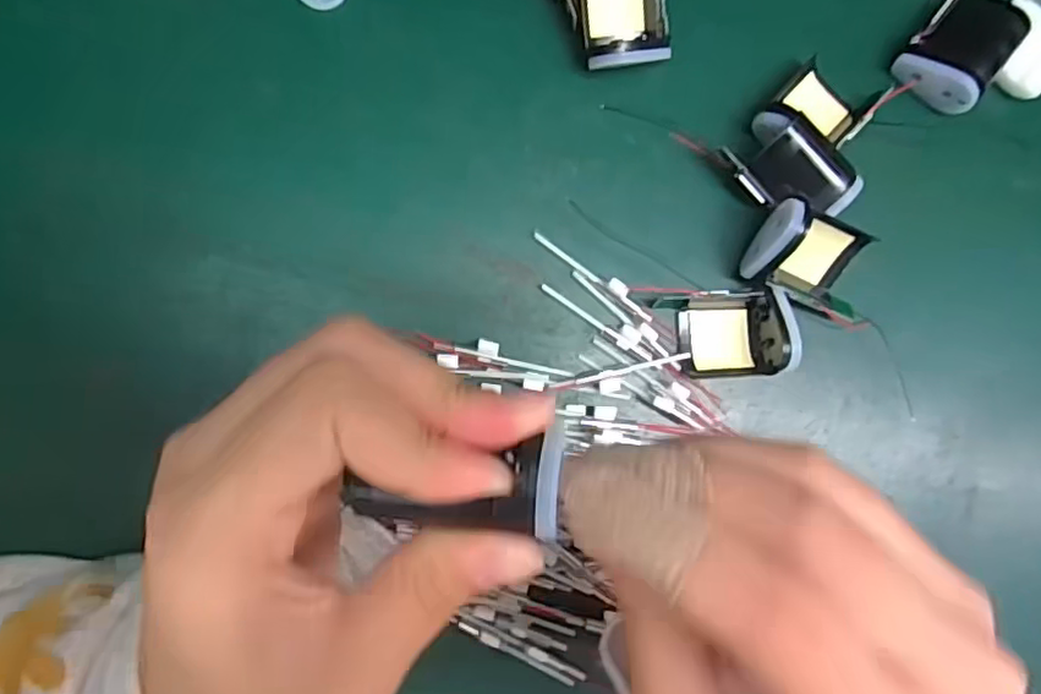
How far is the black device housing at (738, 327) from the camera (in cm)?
28.7
